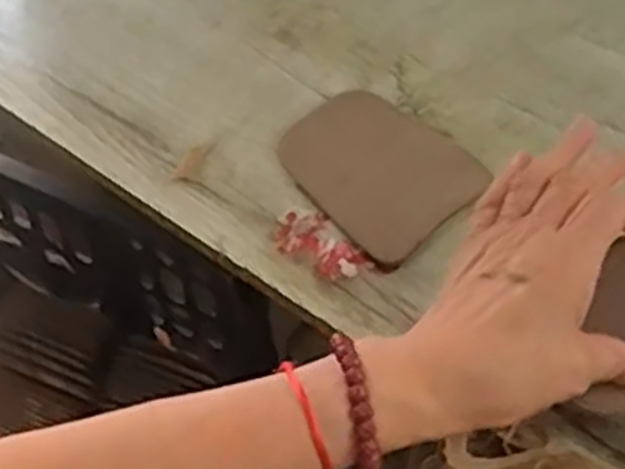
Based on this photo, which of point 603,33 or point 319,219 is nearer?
point 319,219

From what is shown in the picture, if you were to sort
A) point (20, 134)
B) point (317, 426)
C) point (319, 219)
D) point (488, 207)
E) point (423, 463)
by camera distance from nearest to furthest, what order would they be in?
1. point (317, 426)
2. point (488, 207)
3. point (423, 463)
4. point (319, 219)
5. point (20, 134)

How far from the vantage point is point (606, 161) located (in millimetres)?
450

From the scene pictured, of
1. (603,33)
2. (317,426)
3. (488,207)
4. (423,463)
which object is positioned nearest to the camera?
(317,426)

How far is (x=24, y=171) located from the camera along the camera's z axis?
2.343 ft

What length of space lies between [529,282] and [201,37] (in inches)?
13.23

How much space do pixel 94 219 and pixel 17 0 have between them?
0.164 metres

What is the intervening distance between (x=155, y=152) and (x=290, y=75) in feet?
0.347

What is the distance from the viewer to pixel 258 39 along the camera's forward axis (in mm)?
639

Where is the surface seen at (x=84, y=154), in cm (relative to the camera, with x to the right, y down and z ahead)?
(-13.9, -4.9, 57.9)

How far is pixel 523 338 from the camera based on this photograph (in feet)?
1.255

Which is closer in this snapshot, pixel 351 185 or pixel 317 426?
pixel 317 426

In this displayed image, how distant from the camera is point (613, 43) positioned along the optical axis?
24.15 inches

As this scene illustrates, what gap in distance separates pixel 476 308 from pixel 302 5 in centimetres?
32.5

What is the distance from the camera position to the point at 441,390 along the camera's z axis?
376 millimetres

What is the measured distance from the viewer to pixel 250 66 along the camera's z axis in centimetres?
62.6

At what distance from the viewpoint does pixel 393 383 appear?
0.376 meters

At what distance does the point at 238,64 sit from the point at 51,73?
0.410ft

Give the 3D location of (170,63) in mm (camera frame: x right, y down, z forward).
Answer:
(-94, -113, 626)

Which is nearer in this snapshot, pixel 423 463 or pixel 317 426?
pixel 317 426

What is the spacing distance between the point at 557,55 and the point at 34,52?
34.7cm

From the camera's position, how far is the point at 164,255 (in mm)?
684

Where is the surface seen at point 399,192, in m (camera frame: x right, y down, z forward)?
(0.051, -0.024, 0.550)
